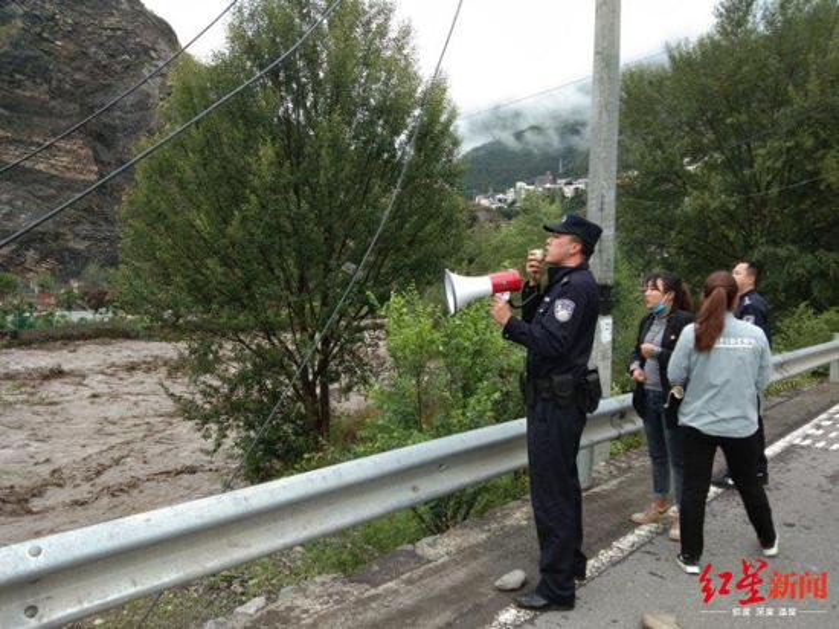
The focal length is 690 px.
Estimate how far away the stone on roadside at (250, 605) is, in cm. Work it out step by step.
Endpoints: (234, 613), (265, 596)
True span: about 16.8 cm
Span in pixels = sqrt((265 - 234)^2 + (613 - 596)^2) = 35 px
Depth = focal length * true span / span in pixels = 690 * 16.8 / 35 = 331.2 cm
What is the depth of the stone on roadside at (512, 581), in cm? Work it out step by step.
Endpoints: (495, 588), (526, 573)
True span: about 17.4 cm
Span in pixels = sqrt((526 - 495)^2 + (588 - 573)^2) = 34 px
Depth = focal length * true span / span in pixels = 690 * 17.4 / 34 = 353.1 cm
